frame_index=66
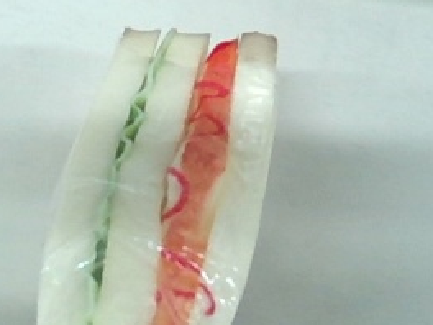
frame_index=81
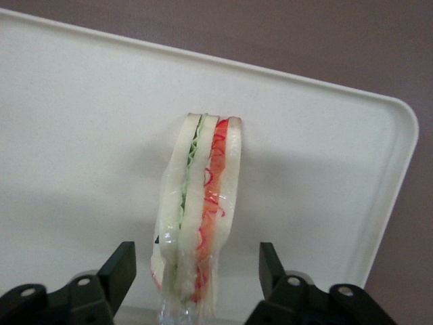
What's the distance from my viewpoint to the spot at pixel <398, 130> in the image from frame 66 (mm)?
263 millimetres, roughly.
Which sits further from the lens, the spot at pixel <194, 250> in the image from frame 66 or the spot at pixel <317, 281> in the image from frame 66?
The spot at pixel <317, 281> in the image from frame 66 is further.
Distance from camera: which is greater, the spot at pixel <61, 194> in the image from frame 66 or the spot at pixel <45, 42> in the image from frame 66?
That would be the spot at pixel <45, 42> in the image from frame 66.
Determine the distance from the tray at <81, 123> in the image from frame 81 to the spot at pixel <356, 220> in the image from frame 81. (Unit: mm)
265 millimetres
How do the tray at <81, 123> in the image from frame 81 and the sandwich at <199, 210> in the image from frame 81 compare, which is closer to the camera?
The sandwich is in front.
